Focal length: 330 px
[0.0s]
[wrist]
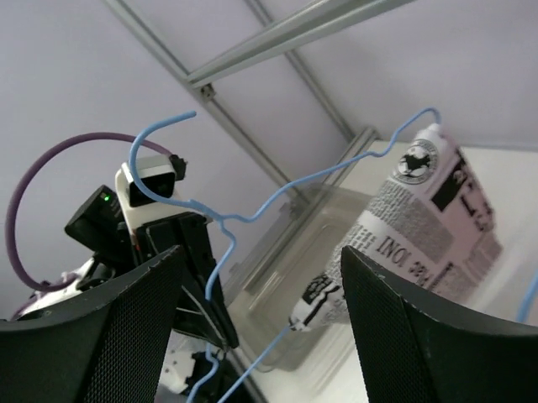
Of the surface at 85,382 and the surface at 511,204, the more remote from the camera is the surface at 511,204.
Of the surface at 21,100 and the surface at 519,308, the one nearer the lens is the surface at 519,308.
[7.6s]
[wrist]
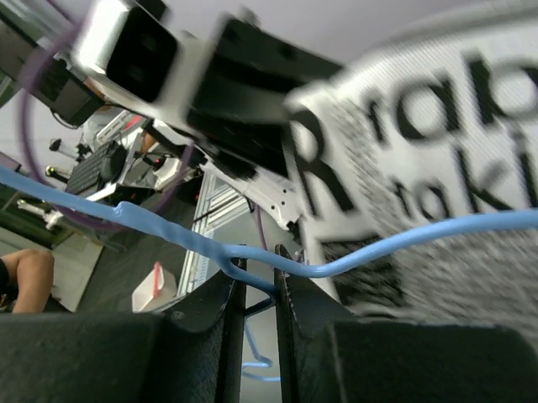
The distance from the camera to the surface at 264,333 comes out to 685 mm.
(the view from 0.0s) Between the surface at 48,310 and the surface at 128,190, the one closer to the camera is the surface at 48,310.
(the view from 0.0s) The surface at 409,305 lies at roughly 83 mm from the camera.
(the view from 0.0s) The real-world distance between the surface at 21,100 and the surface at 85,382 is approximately 799 mm.
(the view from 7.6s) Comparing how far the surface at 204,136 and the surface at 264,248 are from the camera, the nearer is the surface at 204,136.
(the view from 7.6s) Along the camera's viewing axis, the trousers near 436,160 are 118 mm out.
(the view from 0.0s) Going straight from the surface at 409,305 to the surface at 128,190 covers 252 mm.
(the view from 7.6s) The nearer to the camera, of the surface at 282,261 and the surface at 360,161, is the surface at 282,261.
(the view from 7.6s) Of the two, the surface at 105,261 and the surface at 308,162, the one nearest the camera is the surface at 308,162.
